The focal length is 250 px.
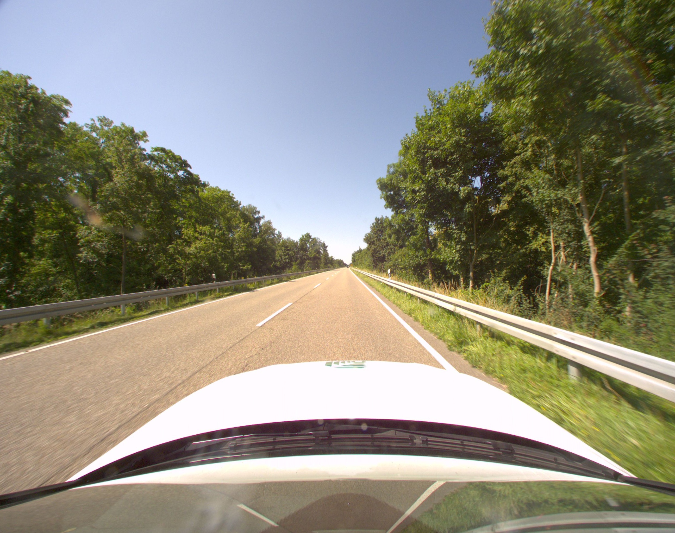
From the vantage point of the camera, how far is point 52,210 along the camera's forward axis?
15.5 meters

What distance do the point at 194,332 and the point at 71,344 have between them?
2270 mm

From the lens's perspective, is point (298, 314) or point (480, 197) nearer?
point (298, 314)

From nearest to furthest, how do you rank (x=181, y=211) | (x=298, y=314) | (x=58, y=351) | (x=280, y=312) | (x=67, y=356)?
(x=67, y=356)
(x=58, y=351)
(x=298, y=314)
(x=280, y=312)
(x=181, y=211)

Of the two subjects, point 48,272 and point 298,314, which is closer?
point 298,314

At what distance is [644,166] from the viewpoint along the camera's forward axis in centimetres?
597

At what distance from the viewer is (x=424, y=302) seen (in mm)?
8586

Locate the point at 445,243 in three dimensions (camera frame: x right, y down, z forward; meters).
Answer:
(5.93, -1.23, 14.49)

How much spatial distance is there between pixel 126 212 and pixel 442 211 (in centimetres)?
1793

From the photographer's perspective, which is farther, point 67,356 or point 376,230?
point 376,230

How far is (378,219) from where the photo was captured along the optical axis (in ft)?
147

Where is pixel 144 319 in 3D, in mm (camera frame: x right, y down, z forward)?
(-6243, 1685, 7967)

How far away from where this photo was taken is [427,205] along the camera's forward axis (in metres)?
14.0

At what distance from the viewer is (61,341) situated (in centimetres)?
557

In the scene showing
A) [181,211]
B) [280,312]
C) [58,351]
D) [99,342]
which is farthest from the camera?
[181,211]

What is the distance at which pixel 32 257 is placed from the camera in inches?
495

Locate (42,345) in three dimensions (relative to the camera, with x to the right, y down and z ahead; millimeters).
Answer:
(-6332, 1679, 5342)

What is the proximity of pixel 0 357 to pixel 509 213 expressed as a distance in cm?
1639

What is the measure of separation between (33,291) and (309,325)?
15.8 metres

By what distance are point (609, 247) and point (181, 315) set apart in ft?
47.2

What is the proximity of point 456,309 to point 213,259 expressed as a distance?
2182 centimetres

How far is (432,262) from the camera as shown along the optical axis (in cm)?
2491

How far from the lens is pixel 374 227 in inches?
1784
